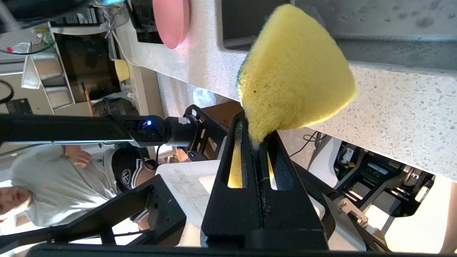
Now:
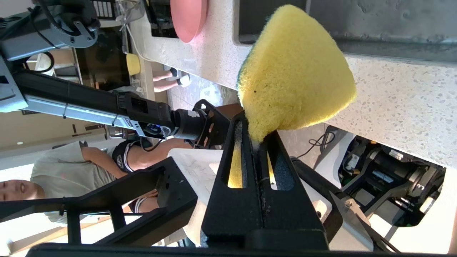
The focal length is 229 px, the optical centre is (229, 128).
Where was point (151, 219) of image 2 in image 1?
[141, 243]
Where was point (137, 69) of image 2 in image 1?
[127, 75]
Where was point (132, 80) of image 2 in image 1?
[123, 86]
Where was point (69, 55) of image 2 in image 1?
[55, 65]
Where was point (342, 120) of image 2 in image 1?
[329, 127]
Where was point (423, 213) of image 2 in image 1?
[418, 202]
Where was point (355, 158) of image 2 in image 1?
[349, 151]
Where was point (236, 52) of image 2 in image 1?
[221, 58]
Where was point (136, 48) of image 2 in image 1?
[124, 53]
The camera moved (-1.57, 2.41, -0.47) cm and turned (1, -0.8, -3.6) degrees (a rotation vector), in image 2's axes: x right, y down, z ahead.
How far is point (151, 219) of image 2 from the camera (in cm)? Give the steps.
Same point in image 1: (141, 243)
Lens distortion: small
With the camera's turn undone = (141, 243) rotated by (-1, 0.8, 3.6) degrees = (137, 242)
Shift in y = 242 - 219 = 23 px
Pixels from centre = 242 - 128 = 114 px
Depth = (focal length · move down - pixels from centre · move ahead) / shift = (229 · 2.41 - 114 · (-0.47)) / 23 = (551.89 - (-53.58)) / 23 = 605.47 / 23 = 26.3 cm
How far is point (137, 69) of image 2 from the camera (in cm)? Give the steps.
Same point in image 1: (127, 75)
Lens distortion: small
With the camera's turn undone = (127, 75) rotated by (-1, 0.8, 3.6) degrees = (135, 73)
Shift in y = 73 - 69 = 4 px, too small to triangulate
Depth by eye ≈ 131.8 cm
